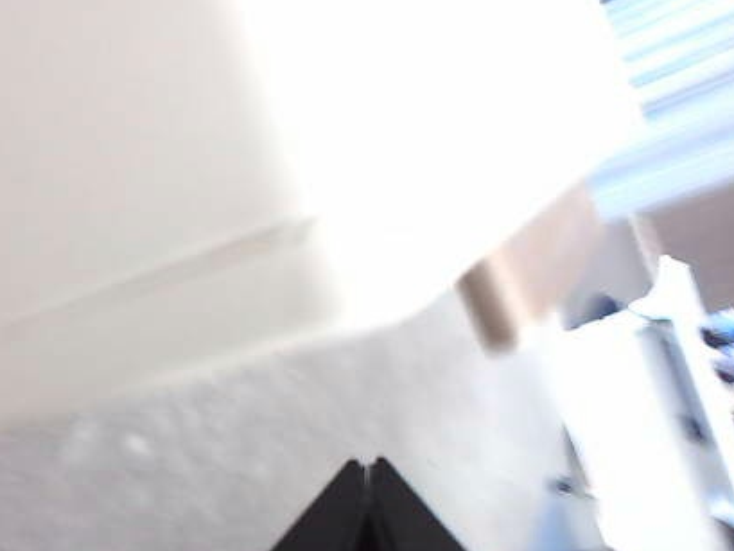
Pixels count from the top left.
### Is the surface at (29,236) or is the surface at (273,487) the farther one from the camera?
Comparing the surface at (29,236) with the surface at (273,487), the object at greater depth is the surface at (273,487).

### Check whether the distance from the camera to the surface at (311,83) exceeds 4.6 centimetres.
yes

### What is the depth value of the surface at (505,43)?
The camera's distance to the surface at (505,43) comes out to 15.0 centimetres.

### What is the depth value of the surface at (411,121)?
The estimated depth of the surface at (411,121) from the camera is 11.1 centimetres.

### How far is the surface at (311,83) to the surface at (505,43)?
The surface at (311,83) and the surface at (505,43) are 6.9 centimetres apart.

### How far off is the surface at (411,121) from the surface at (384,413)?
Measured in 3D, the distance from the surface at (384,413) to the surface at (411,121) is 42.4 centimetres.

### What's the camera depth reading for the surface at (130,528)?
From where the picture was taken, the surface at (130,528) is about 31.1 centimetres away.

